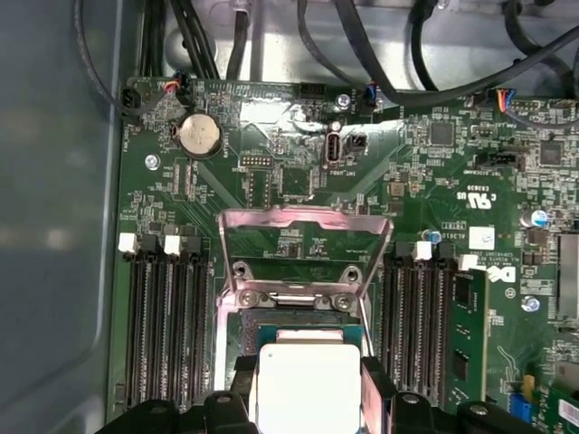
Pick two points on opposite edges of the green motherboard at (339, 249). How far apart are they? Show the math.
Physical span: about 21.7 cm
Endpoints: (120, 249), (558, 249)
Span in pixels = 558 - 120 = 438 px
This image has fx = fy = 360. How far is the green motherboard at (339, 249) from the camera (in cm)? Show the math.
Distance from the camera = focal length * physical span / span in pixels = 360 * 21.7 / 438 = 17.8 cm
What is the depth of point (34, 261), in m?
0.124
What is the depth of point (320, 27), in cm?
19.8
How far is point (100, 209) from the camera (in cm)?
16.8
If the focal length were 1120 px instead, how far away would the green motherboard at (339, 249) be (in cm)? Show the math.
Distance from the camera = focal length * physical span / span in pixels = 1120 * 21.7 / 438 = 55.5 cm
